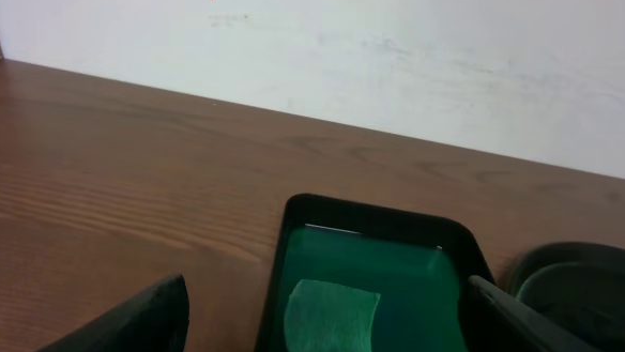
Estimate the distance between the camera and the spot at (229, 236). Answer: 34 centimeters.
Estimate the distance between the camera and the spot at (599, 13). Answer: 49 centimeters.
Estimate the distance between the camera and the spot at (154, 141). Answer: 46 centimeters.
Estimate the distance between the camera and the spot at (199, 41). Answer: 56 centimeters.
Estimate the distance between the camera and the spot at (612, 54). Answer: 52 centimeters.
